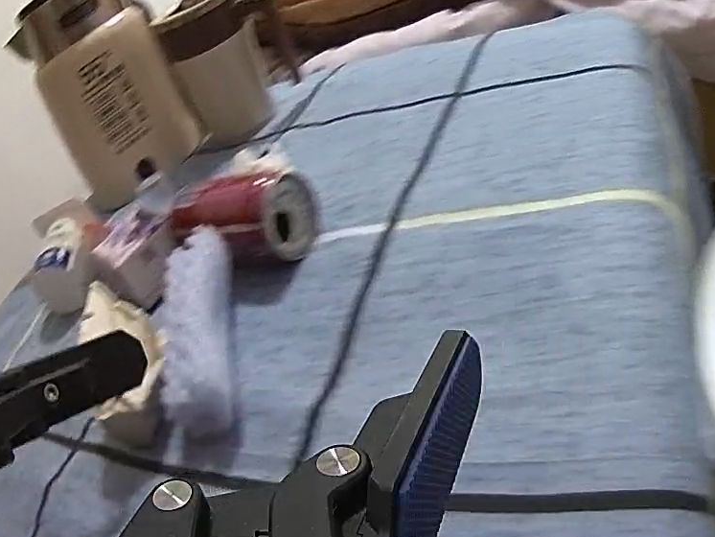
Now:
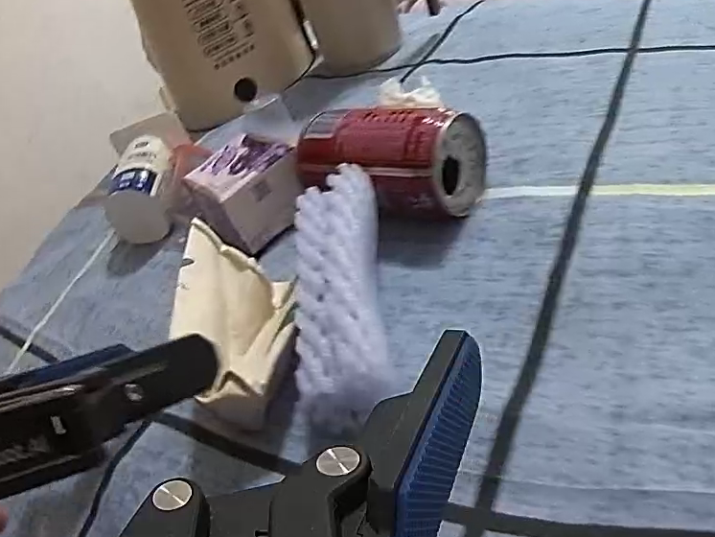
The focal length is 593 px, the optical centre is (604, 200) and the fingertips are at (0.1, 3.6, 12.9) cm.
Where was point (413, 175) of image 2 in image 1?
[250, 229]
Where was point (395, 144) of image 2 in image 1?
[237, 205]
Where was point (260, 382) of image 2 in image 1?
[140, 401]
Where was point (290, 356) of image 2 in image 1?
[159, 382]
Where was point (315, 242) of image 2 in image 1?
[177, 291]
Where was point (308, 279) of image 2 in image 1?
[170, 320]
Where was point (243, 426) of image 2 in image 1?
[137, 441]
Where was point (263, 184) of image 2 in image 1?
[149, 250]
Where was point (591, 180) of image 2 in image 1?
[398, 217]
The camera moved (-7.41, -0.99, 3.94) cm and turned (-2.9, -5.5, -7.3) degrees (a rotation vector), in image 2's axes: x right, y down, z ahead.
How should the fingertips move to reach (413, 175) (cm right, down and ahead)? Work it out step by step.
In image 1: (250, 229)
Lens distortion: too large to triangulate
Depth by eye ≈ 24.2 cm
Right of the camera ≈ -8.1 cm
Down from the camera ≈ -1.0 cm
Offset = (right, down, depth) - fingertips = (-8.1, -1.0, 24.2) - (0.1, 3.6, 12.9) = (-8.2, -4.6, 11.3) cm
Between the fingers? no
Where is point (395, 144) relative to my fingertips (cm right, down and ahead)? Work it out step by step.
In image 1: (237, 205)
Lens distortion: too large to triangulate
Depth by eye ≈ 24.5 cm
Right of the camera ≈ -9.1 cm
Down from the camera ≈ -2.4 cm
Offset = (right, down, depth) - fingertips = (-9.1, -2.4, 24.5) - (0.1, 3.6, 12.9) = (-9.2, -6.0, 11.6) cm
Between the fingers? no
